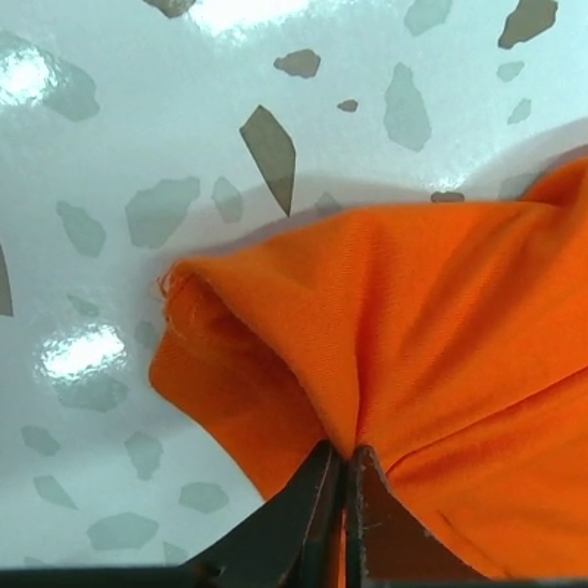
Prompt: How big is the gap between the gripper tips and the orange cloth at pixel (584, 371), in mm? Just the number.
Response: 96

